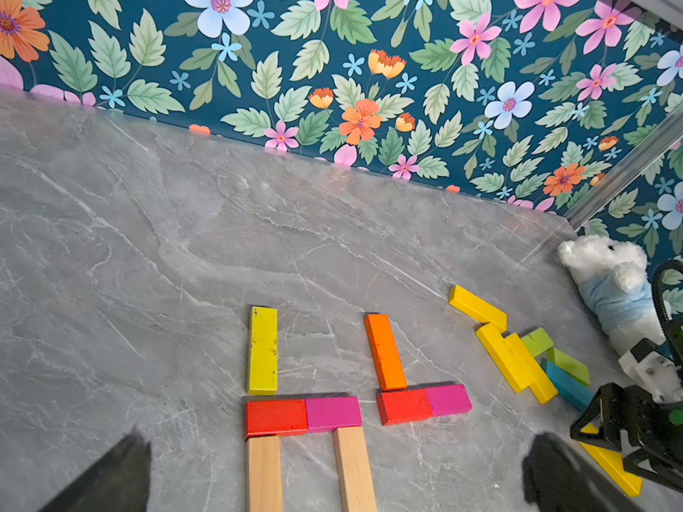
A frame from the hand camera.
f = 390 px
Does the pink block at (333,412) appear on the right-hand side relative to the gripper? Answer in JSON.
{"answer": false}
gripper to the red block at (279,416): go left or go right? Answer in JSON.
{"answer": "left"}
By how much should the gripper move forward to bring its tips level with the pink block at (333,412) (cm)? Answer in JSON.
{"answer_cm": 22.0}
